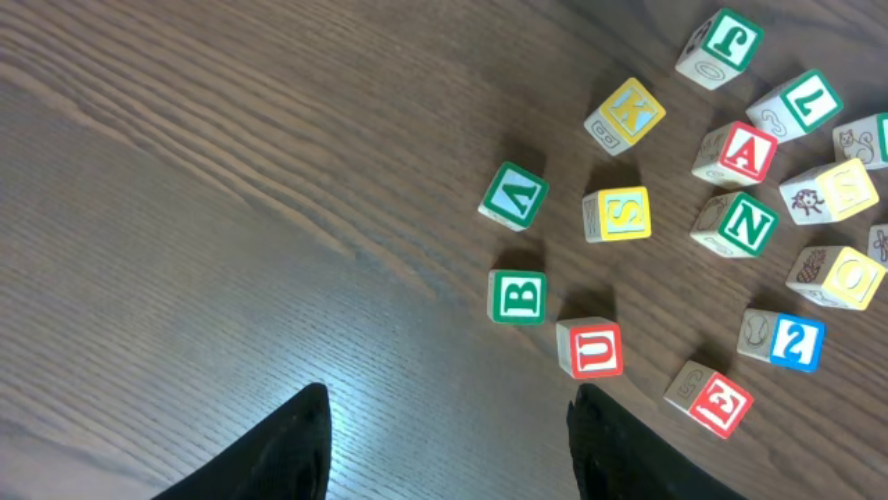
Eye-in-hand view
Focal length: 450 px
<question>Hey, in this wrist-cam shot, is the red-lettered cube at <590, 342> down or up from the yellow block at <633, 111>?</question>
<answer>down</answer>
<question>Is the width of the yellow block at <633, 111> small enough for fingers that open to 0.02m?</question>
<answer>no</answer>
